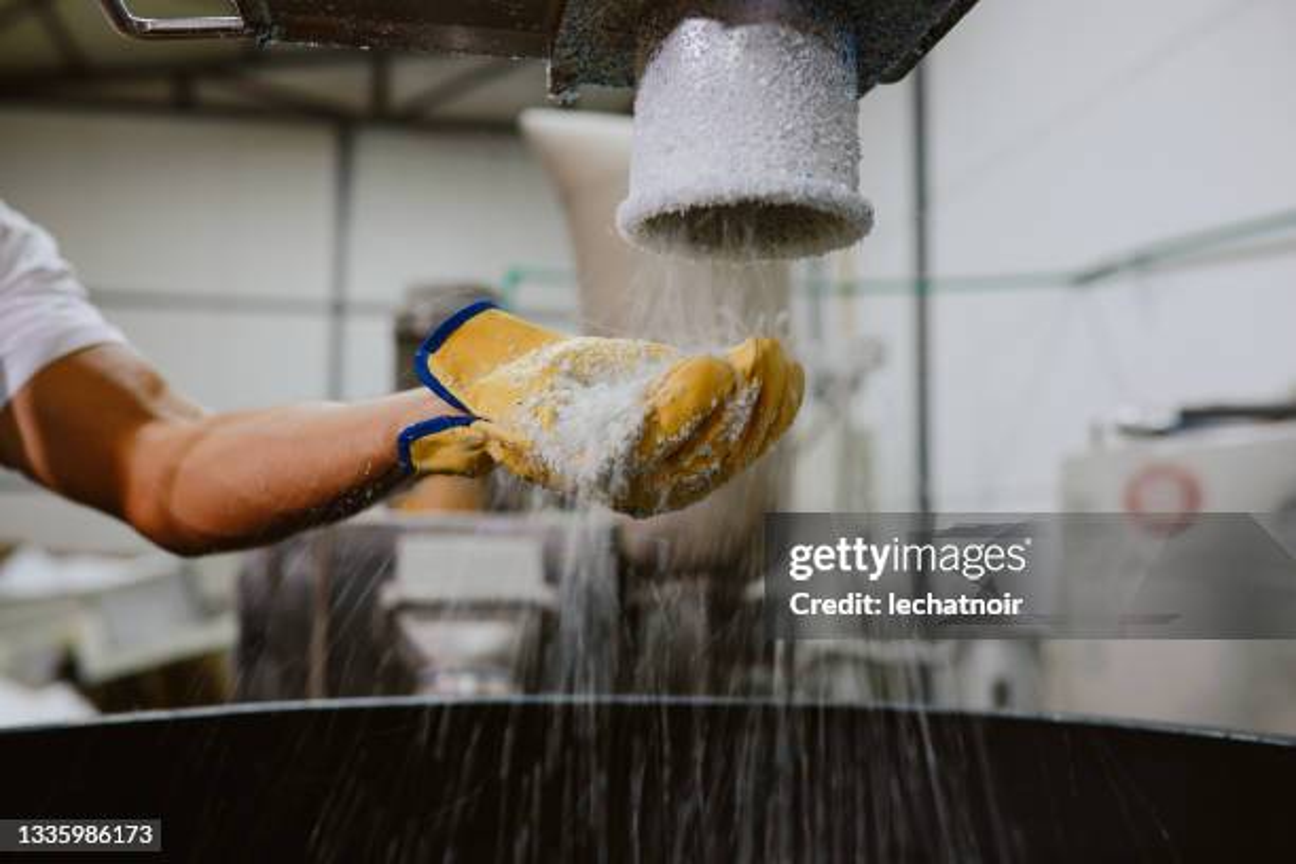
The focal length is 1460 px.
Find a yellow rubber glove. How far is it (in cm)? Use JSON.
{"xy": [600, 409], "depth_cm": 77.8}
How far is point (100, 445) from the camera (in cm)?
104.4
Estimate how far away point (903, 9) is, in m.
0.722
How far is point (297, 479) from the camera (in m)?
0.951
